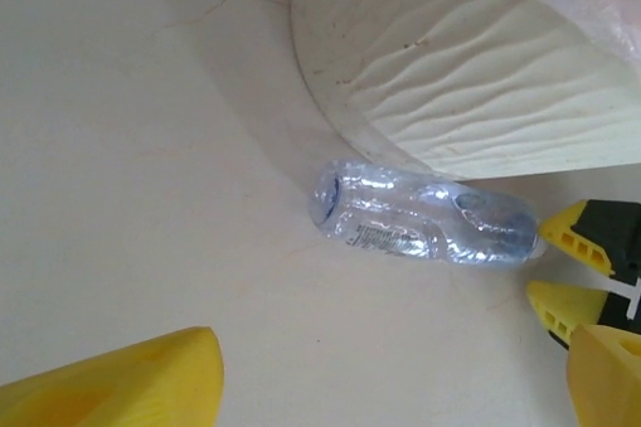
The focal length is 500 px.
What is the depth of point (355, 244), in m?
0.292
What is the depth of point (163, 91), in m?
0.278
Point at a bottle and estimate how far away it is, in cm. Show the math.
Location: (423, 227)
Edges: (417, 257), (432, 178)
Span in the image = √((432 - 417)² + (257 - 178)²) = 80 px
Real span ≈ 5.2 cm
Distance = focal length × real span / span in the image = 500 × 5.2 / 80 = 32.5 cm
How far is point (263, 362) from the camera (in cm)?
28.5
